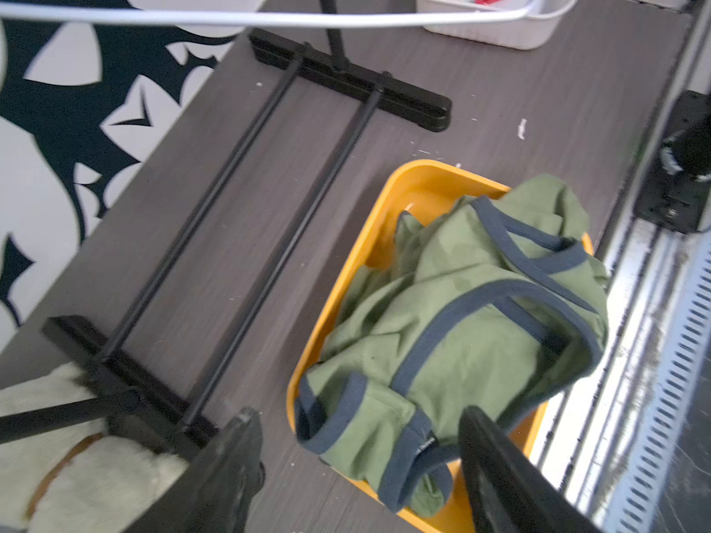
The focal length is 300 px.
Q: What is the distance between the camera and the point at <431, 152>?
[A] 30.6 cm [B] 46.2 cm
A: B
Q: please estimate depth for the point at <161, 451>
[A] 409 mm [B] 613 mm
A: A
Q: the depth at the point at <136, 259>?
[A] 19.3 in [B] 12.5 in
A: A
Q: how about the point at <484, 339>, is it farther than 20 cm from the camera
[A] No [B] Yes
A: B
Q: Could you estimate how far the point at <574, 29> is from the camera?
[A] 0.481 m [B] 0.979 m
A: A
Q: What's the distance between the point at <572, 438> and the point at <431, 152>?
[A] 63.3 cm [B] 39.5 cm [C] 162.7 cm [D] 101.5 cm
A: B
